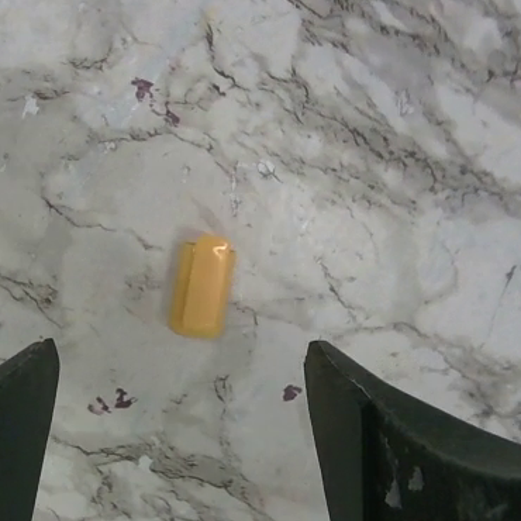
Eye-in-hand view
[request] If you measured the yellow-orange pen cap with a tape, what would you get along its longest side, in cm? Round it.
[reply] About 4 cm.
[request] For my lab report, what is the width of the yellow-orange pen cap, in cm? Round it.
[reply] About 2 cm.
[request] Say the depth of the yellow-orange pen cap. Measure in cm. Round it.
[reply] About 23 cm.
